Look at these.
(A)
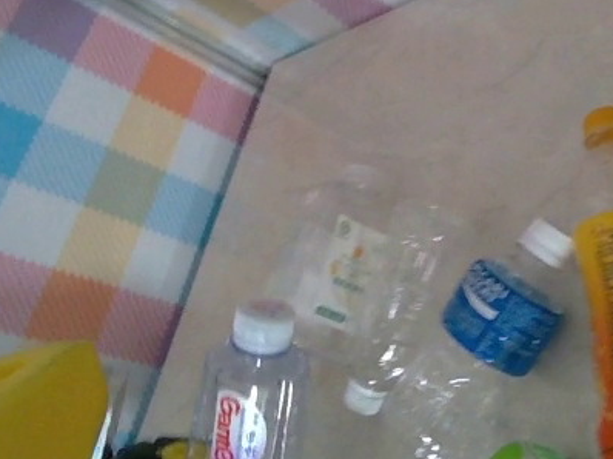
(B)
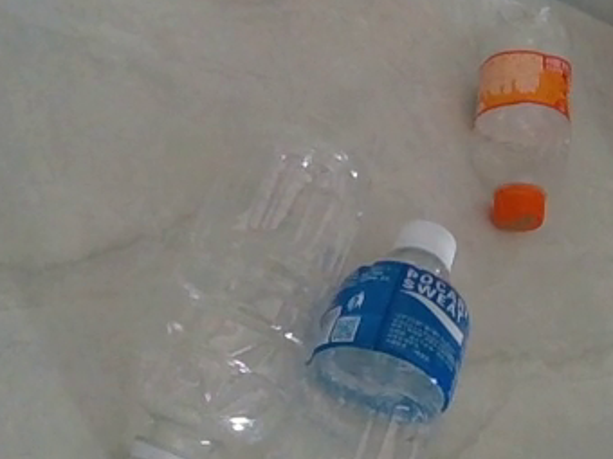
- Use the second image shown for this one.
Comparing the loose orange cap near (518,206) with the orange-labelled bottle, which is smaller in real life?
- The loose orange cap
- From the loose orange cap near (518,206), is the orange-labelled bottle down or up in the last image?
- Up
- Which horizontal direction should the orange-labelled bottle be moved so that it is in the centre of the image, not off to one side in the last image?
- Left
